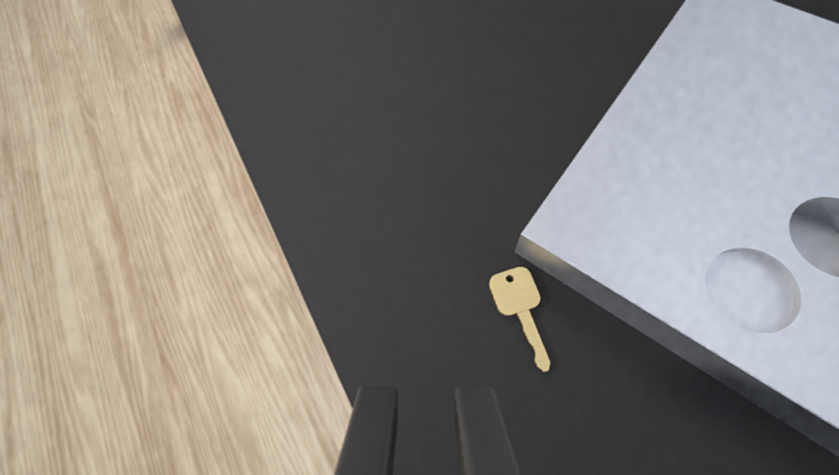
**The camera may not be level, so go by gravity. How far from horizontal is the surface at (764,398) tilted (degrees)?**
90°

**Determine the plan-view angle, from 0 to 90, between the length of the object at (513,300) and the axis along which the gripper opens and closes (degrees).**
73°

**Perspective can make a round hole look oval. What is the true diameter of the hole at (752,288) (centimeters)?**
3.6 centimetres

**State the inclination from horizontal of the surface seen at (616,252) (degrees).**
0°

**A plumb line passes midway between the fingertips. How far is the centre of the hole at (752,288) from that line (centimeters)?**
13.8 centimetres

